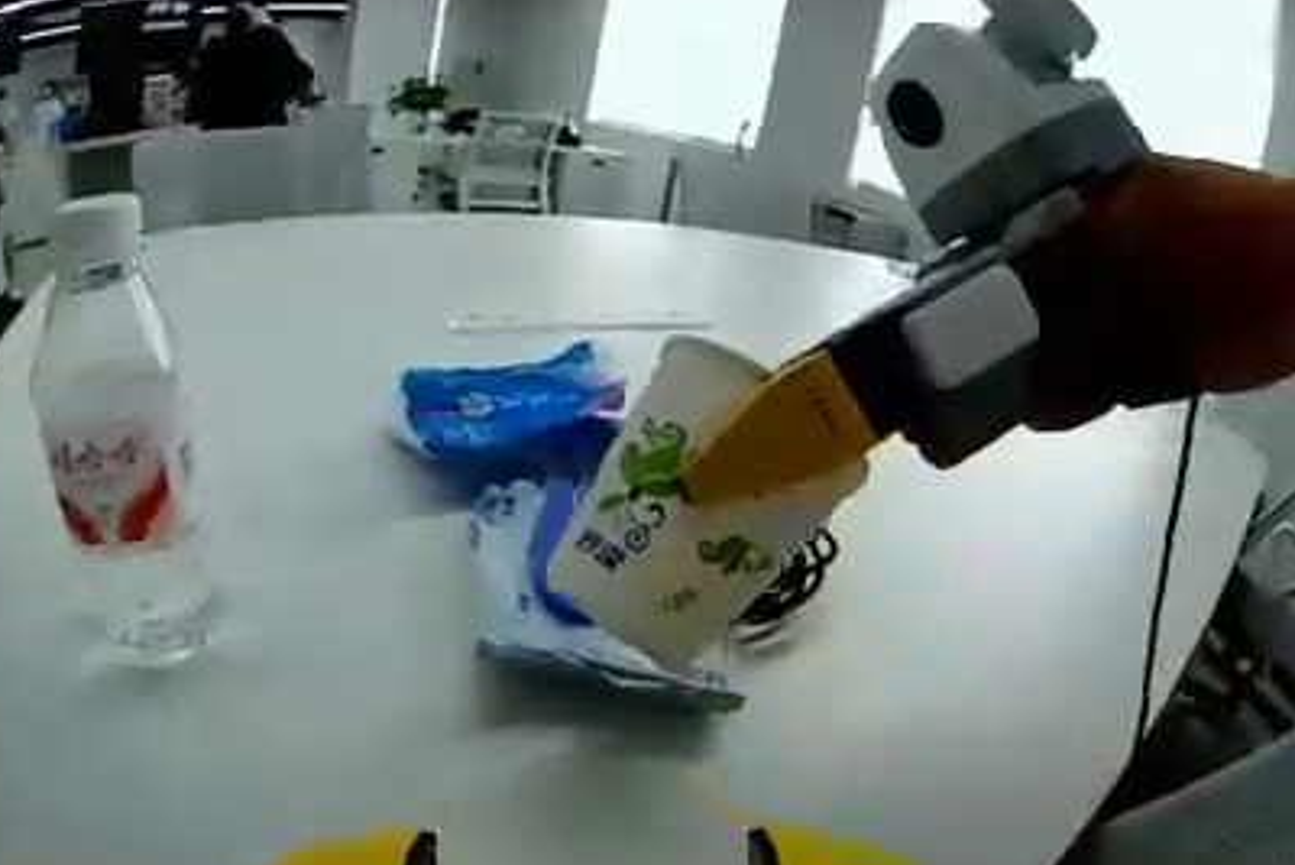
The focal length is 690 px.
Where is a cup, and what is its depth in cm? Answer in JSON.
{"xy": [662, 571], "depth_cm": 17.9}
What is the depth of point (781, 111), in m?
2.883
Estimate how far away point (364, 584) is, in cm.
29.7
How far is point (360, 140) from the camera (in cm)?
102.7
